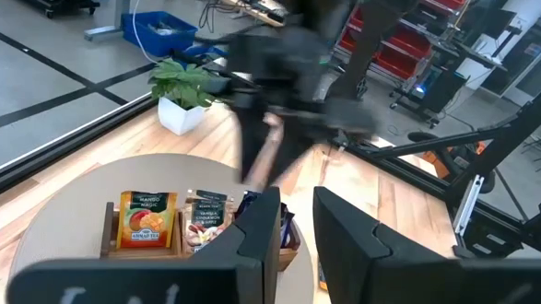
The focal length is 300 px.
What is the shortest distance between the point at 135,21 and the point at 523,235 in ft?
9.434

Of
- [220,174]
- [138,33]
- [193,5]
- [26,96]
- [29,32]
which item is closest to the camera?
[220,174]

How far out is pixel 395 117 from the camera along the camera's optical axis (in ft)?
11.512

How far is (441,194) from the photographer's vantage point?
2.524 feet

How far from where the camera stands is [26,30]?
2193mm

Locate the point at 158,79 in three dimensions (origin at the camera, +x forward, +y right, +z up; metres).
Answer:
(0.519, -0.197, 0.127)

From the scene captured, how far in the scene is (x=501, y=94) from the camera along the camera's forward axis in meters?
4.148

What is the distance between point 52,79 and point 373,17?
2.100 m

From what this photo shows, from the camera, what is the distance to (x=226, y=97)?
1.006 ft

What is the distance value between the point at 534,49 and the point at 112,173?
510.8 centimetres

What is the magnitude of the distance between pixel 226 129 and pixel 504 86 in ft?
15.953

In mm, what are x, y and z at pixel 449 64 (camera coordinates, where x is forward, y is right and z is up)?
(3491, 2113, 1030)

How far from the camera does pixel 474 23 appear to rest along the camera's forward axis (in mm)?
3438

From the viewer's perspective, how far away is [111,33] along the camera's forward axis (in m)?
2.594

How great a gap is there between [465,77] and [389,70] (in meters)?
0.876

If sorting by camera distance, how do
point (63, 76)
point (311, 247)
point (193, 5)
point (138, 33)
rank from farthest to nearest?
point (193, 5) → point (138, 33) → point (63, 76) → point (311, 247)

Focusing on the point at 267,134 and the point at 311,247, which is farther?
the point at 311,247

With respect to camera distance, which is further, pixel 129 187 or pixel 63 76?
pixel 63 76

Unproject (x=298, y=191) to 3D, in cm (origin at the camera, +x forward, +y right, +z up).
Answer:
(59.1, 5.4, -7.7)

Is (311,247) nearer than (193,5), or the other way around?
(311,247)

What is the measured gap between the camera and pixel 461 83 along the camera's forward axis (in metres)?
3.491

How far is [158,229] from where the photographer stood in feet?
1.238

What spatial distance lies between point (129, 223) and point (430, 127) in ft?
12.778
